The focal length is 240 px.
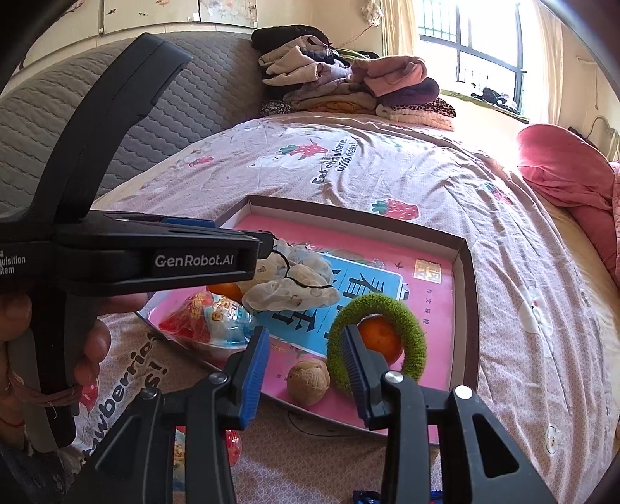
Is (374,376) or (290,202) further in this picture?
(290,202)

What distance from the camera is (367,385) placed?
0.070m

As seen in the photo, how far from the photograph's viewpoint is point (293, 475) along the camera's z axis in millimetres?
117

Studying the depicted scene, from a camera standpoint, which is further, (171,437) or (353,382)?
(353,382)

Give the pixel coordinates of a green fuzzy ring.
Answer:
(388, 310)

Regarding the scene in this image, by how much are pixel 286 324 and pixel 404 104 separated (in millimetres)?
1098

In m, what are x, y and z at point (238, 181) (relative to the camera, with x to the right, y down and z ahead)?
(-0.134, -0.174, 0.425)

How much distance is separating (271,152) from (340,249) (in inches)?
14.65

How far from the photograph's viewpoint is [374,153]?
488 mm

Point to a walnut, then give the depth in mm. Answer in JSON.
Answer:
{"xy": [308, 382], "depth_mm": 143}

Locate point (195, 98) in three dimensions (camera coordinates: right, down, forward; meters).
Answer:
(-0.465, -0.713, 0.708)

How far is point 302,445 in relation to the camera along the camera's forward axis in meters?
0.134

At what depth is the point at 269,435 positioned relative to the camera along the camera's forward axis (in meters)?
0.141

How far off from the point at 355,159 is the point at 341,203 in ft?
0.599

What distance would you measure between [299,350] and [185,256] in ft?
0.456

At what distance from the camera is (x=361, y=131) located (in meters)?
0.638

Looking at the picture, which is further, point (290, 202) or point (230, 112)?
point (230, 112)

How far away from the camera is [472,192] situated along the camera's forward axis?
37.0 cm

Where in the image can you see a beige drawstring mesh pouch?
(295,287)

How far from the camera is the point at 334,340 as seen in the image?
17.0cm

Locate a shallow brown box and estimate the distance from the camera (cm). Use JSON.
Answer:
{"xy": [467, 295], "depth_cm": 19.7}
